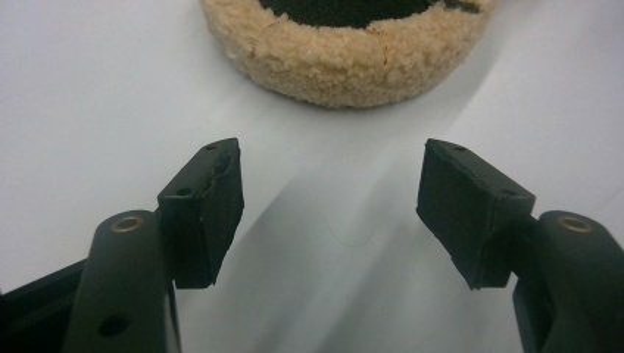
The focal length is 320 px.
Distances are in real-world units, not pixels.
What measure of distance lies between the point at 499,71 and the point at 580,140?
4.4cm

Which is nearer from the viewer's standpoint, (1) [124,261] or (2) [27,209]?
(1) [124,261]

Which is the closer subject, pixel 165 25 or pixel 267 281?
pixel 267 281

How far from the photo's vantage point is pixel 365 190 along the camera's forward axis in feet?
0.390

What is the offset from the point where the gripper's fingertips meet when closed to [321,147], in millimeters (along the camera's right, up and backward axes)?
(-1, 7, -20)

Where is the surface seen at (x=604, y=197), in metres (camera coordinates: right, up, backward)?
(0.106, -0.008, -0.116)

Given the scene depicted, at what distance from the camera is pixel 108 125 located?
13.4cm

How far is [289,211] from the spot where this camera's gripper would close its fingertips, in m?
0.023

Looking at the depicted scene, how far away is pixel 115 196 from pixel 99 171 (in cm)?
1.4

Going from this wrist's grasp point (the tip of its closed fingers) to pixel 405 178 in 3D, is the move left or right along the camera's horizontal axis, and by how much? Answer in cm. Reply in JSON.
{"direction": "right", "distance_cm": 3.0}

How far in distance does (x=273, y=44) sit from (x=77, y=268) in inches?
3.58

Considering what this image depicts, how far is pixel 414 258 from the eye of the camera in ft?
0.352

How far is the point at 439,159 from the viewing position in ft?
0.283

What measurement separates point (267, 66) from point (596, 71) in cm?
14.7

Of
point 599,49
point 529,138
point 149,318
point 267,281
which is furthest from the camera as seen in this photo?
point 599,49

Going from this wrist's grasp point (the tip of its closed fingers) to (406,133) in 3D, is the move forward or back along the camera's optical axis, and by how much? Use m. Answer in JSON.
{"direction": "forward", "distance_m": 0.022}

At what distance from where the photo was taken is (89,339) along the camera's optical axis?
0.143 feet

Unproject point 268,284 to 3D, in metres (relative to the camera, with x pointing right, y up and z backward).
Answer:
(-0.014, -0.035, -0.104)

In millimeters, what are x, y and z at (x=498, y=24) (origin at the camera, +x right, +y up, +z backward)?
(92, 76, -158)

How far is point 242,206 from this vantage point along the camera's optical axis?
0.095m

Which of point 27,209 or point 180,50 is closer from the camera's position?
point 27,209

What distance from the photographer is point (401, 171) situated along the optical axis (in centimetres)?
12.2

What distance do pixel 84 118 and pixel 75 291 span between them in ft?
0.331

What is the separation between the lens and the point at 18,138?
13.2cm

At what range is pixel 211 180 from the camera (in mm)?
76

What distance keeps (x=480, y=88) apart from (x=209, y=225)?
0.419ft

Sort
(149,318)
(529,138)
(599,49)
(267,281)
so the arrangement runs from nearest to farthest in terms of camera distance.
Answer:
(149,318) < (267,281) < (529,138) < (599,49)
